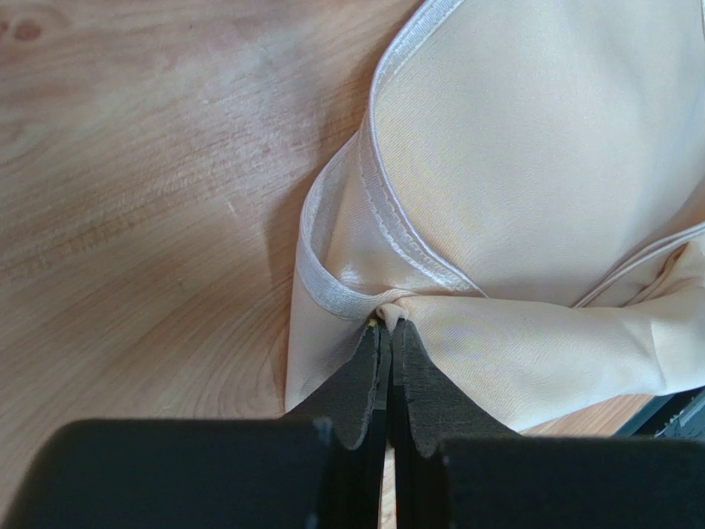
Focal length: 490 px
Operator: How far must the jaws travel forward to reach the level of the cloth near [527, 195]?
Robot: 5.0 centimetres
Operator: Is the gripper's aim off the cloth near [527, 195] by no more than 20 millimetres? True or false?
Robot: false
